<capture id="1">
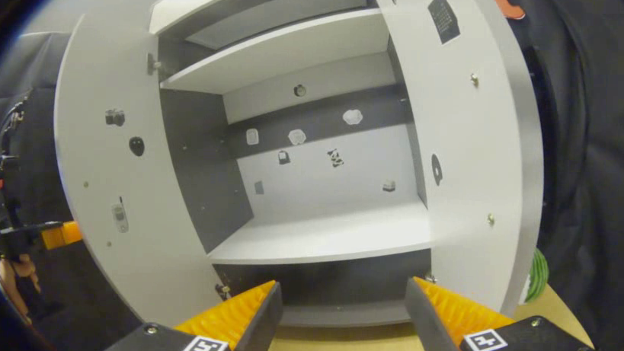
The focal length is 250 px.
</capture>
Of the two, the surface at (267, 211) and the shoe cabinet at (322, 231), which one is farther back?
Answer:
The surface at (267, 211).
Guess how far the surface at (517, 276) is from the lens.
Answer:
8.1 centimeters.
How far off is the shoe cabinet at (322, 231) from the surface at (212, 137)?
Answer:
36.4 centimeters.
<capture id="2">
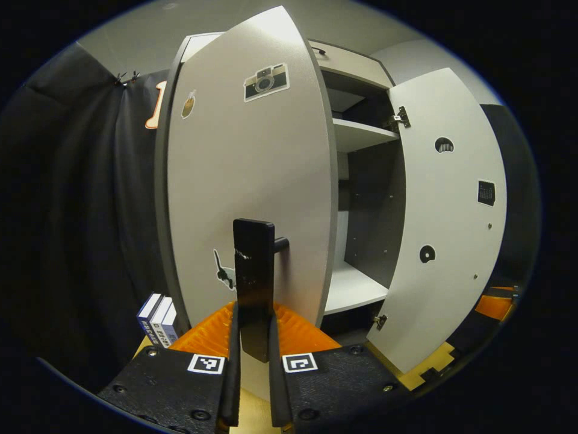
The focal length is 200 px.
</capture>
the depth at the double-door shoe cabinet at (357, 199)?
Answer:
60.0 centimeters.
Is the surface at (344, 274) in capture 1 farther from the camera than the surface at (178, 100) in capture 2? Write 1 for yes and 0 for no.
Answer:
1
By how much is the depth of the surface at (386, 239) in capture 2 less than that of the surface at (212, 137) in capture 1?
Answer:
8.8 centimeters.
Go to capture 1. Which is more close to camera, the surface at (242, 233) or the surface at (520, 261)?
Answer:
The surface at (520, 261).
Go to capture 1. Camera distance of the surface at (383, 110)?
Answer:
53.2 centimeters.
